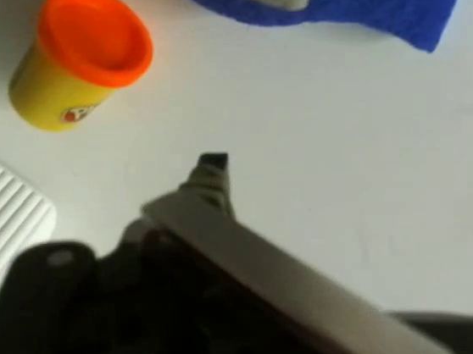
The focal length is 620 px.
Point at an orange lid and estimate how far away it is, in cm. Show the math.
Pixel: (94, 34)
Endpoints: (45, 2), (146, 69)
Apparent span = √((146 - 45)² + (69 - 2)²) = 121 px
Actual span ≈ 4.9 cm
Depth = focal length × actual span / apparent span = 620 × 4.9 / 121 = 25.1 cm
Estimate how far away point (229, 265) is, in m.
0.097
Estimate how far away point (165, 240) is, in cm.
11.0
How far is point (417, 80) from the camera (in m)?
0.283
